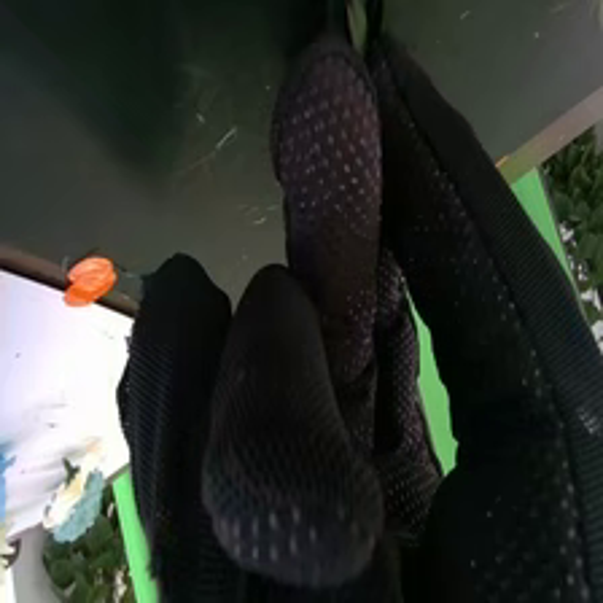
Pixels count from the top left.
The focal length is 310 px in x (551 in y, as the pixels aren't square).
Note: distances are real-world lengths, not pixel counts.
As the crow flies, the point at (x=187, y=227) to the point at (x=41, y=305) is 0.054 m.
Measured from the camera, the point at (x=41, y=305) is 0.110 m away.
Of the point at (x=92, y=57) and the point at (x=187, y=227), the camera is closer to the point at (x=92, y=57).
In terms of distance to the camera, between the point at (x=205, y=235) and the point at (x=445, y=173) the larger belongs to the point at (x=205, y=235).
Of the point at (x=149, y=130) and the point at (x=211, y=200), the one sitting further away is the point at (x=211, y=200).
